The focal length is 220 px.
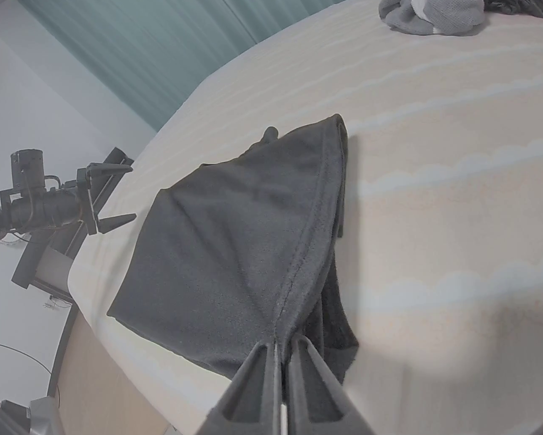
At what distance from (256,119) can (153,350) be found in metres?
0.331

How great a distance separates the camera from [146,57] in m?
1.518

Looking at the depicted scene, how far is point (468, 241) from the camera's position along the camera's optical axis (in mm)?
89

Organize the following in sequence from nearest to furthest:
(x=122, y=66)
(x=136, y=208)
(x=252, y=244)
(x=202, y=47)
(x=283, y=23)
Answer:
(x=252, y=244), (x=136, y=208), (x=283, y=23), (x=202, y=47), (x=122, y=66)

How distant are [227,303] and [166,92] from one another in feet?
7.654

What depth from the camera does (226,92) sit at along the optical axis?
58.1 cm

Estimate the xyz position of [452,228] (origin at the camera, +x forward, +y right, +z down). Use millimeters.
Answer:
(97, 99, 5)

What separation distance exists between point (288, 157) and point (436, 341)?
0.171 meters

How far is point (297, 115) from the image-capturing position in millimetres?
257

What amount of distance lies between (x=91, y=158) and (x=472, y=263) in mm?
2943

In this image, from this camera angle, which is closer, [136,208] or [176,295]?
[176,295]

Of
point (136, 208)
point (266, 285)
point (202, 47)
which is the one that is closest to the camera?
point (266, 285)

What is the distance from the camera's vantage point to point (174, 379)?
0.143 metres

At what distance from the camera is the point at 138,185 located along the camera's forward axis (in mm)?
562

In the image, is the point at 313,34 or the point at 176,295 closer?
the point at 176,295

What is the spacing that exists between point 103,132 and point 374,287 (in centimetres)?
263.4

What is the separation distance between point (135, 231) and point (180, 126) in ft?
1.502

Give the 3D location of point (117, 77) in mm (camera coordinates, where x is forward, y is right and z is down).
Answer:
(1705, -1551, -1414)

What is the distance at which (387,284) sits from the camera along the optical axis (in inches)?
4.09

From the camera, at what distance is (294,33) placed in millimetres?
682

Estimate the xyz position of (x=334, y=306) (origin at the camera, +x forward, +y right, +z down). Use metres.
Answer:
(0.108, 0.033, 0.047)

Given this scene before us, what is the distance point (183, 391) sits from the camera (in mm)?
132

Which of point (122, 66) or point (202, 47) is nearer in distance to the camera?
point (202, 47)
